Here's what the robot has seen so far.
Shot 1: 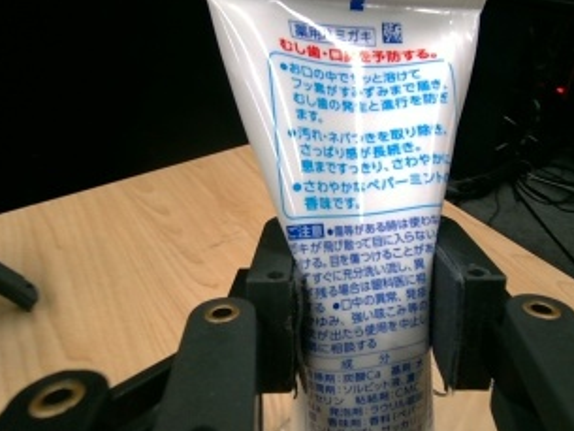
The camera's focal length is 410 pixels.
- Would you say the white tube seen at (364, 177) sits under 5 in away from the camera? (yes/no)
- Yes
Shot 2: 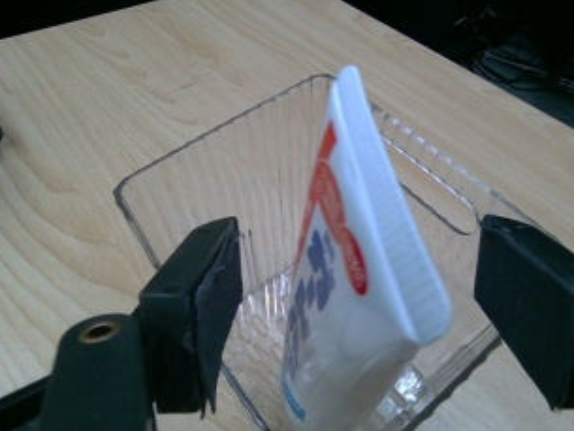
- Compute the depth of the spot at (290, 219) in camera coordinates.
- ~8.1 in
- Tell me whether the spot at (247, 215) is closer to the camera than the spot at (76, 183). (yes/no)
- Yes
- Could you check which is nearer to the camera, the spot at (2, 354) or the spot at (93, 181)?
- The spot at (2, 354)
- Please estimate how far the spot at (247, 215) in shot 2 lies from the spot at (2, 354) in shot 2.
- ~5.5 in
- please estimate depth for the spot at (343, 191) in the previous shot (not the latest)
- ~3.0 in
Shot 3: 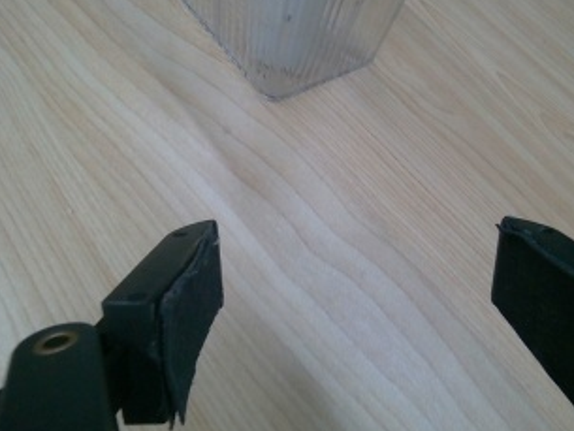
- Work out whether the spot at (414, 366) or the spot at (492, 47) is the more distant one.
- The spot at (492, 47)
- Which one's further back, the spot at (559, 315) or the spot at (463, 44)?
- The spot at (463, 44)
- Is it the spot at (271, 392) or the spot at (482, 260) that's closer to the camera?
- The spot at (271, 392)
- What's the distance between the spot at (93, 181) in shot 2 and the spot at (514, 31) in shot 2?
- ~81.2 in
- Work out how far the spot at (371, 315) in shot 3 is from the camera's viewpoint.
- ~6.6 in
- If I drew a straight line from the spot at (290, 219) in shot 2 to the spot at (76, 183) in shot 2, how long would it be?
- ~6.4 in
